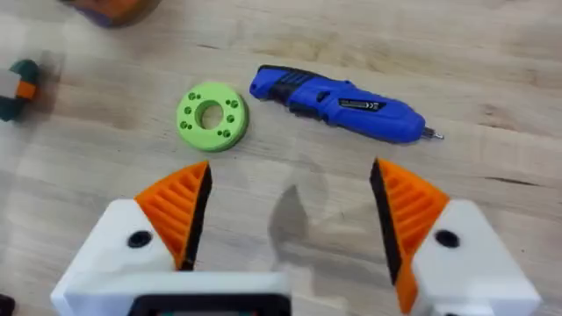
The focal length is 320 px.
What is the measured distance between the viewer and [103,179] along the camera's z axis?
0.426 meters

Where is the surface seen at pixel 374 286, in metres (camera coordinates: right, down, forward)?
(0.100, 0.149, 0.357)

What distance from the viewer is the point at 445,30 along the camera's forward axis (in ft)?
1.314

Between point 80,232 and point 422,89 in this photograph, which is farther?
point 80,232

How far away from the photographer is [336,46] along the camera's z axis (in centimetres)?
41.6

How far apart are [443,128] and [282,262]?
247mm

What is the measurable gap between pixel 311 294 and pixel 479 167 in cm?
24.1

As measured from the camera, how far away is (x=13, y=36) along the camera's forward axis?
49.2 cm

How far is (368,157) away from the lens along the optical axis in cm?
38.4

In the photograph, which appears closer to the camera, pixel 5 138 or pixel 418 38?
pixel 418 38

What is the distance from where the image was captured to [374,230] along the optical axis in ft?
1.208

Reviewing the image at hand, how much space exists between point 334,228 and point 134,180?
0.263m

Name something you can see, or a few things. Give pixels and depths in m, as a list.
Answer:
- blue screwdriver (338,104): 0.358 m
- green disc (212,116): 0.419 m

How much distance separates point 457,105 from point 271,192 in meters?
0.245

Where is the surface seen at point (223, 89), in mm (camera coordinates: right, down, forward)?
(-77, -79, 404)

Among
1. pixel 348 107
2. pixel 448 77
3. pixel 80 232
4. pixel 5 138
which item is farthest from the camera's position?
pixel 5 138

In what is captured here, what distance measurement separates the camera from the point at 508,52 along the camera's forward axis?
38.5cm

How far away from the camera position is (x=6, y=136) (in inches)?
18.08
